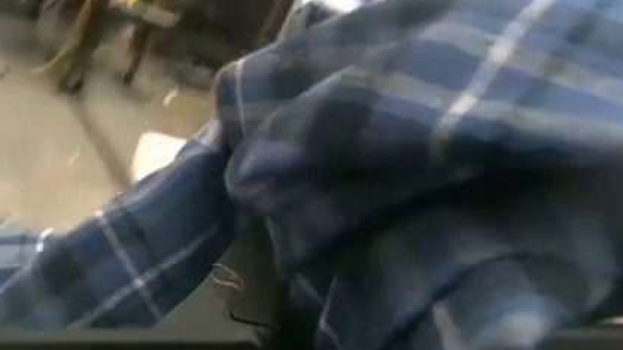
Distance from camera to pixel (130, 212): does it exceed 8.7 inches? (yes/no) no
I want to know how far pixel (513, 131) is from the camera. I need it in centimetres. approximately 6.5 centimetres
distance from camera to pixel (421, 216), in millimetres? approximately 73 millimetres
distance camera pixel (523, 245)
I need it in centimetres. approximately 6.6 centimetres
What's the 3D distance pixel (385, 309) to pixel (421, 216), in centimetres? approximately 1.6 centimetres
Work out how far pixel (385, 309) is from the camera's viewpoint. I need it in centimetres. approximately 6.3 centimetres
